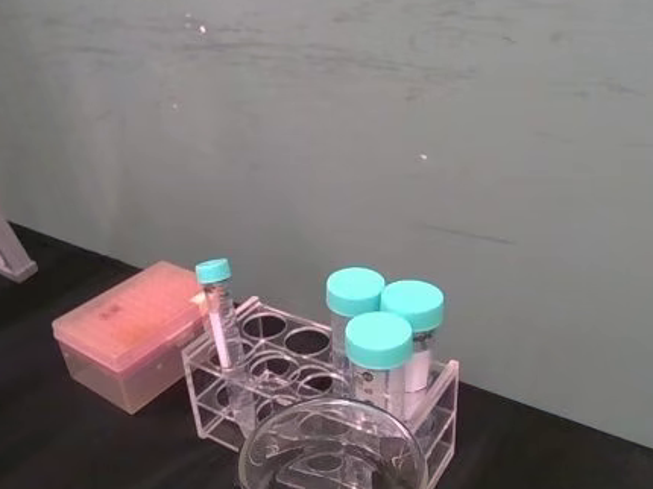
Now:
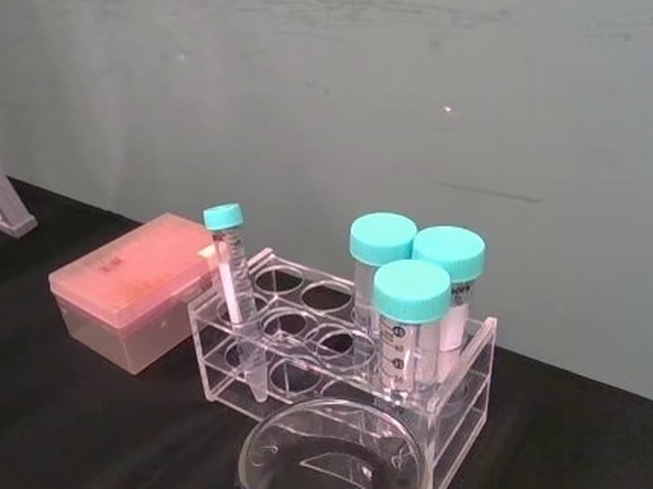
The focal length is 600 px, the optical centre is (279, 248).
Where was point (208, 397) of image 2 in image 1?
[200, 434]
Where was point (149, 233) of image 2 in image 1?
[145, 281]
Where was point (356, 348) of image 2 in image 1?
[334, 388]
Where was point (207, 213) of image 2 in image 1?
[199, 268]
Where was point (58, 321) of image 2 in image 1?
[60, 364]
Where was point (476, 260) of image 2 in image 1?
[435, 311]
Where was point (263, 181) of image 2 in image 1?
[253, 222]
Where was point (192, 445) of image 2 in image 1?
[186, 480]
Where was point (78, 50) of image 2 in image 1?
[75, 98]
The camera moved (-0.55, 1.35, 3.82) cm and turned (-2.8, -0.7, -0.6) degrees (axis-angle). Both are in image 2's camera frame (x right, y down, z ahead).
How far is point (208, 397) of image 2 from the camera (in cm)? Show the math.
In image 1: (200, 434)
Lens distortion: small
With the camera's turn undone = (200, 434) rotated by (2.8, 0.7, 0.6) degrees = (207, 401)
Shift in y = 401 - 397 = 4 px, too small to triangulate
Estimated depth ~ 37.5 cm
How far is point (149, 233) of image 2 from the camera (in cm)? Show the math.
In image 1: (145, 281)
Lens distortion: small
With the camera's turn undone = (145, 281) rotated by (2.8, 0.7, 0.6) degrees = (153, 250)
Shift in y = 250 - 233 = 17 px
Pixels from centre = 250 - 248 = 2 px
Depth = (focal length * move down - pixels from centre * move ahead) / shift = (600 * 1.35 - 2 * 3.82) / 17 = (810 - 7.64) / 17 = 802.36 / 17 = 47.2 cm
